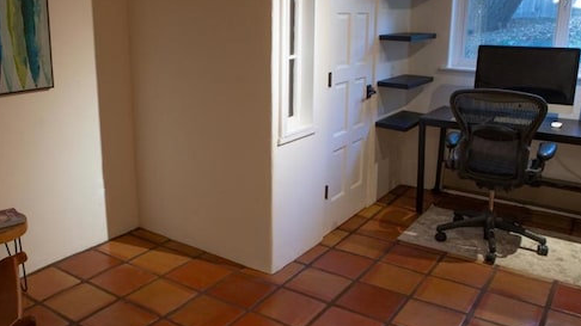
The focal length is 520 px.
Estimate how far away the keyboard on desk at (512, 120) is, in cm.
307.8
